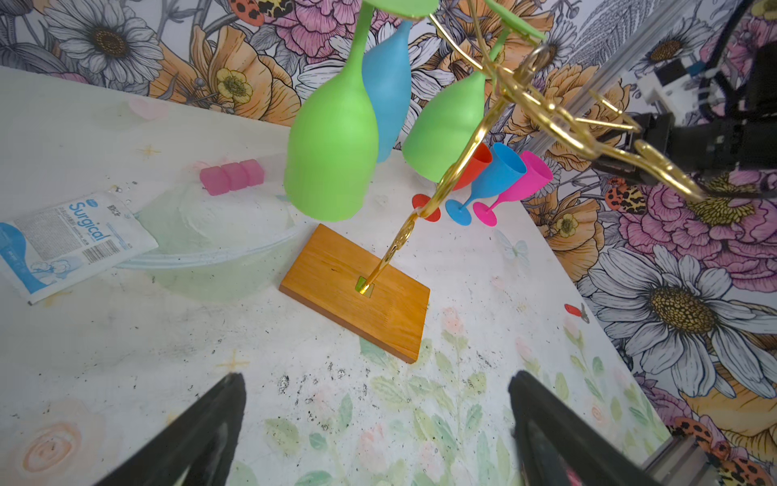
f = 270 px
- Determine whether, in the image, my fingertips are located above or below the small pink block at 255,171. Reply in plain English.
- In the image, the fingertips are below the small pink block at 255,171.
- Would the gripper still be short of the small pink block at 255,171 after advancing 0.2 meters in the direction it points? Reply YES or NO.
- YES
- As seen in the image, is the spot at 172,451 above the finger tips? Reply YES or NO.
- NO.
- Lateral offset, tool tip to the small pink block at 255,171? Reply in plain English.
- Relative to the jaws, the side-to-side position of the small pink block at 255,171 is 20.6 centimeters left.
